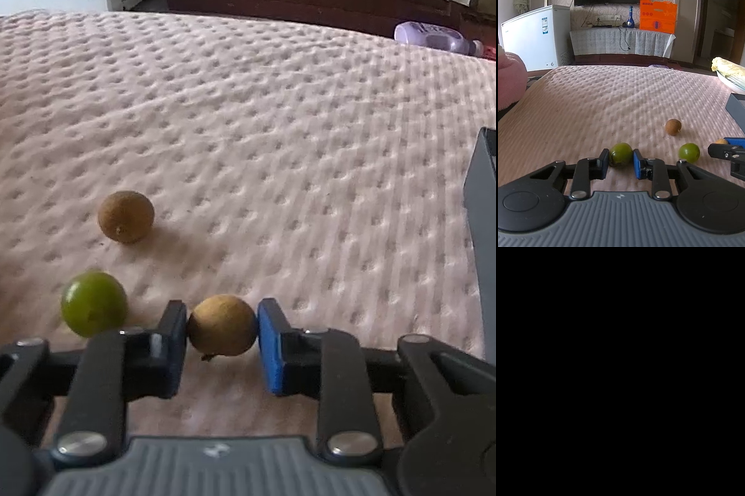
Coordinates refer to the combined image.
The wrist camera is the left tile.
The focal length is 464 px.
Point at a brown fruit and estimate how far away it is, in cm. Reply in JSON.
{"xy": [221, 325], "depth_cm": 12.8}
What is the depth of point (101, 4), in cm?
159.8
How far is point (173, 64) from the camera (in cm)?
36.0
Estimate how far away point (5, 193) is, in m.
0.244
